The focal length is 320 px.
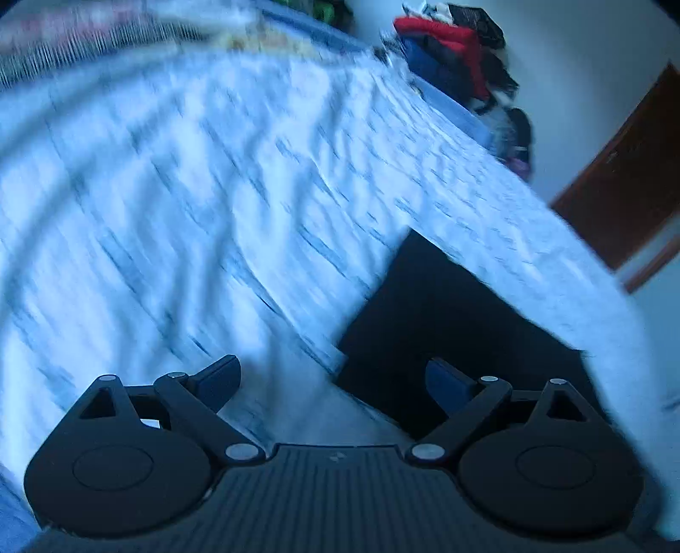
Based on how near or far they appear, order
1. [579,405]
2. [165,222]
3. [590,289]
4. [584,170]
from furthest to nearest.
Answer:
[584,170] → [590,289] → [165,222] → [579,405]

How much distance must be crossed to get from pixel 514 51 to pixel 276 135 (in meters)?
2.381

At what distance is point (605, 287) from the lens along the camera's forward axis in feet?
1.990

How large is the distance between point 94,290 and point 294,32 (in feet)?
3.493

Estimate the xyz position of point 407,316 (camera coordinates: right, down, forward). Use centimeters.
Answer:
(5.5, 2.4, 25.0)

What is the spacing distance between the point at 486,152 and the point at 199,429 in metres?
0.846

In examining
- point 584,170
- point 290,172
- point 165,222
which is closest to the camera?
point 165,222

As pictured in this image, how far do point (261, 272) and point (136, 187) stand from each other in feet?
0.400

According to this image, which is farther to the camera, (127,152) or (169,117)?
(169,117)

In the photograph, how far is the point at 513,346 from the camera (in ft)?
0.943

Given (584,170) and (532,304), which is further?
(584,170)

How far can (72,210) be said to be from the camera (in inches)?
6.54

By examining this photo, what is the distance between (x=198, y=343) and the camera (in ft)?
0.545

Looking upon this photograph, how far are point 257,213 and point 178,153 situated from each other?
9.6 centimetres

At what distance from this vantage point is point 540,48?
1444 millimetres

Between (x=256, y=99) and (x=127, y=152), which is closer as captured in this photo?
(x=127, y=152)

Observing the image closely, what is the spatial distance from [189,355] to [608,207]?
2.701 metres

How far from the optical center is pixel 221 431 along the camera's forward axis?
67 millimetres

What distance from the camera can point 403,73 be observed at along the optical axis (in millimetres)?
857

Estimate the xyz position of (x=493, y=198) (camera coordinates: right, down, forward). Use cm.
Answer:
(27.5, -15.4, 50.5)

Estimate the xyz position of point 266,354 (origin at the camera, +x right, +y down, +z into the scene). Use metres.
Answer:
(-0.043, 0.041, 0.185)

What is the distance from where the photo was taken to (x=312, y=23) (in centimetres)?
94.8

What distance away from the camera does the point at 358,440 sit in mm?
176
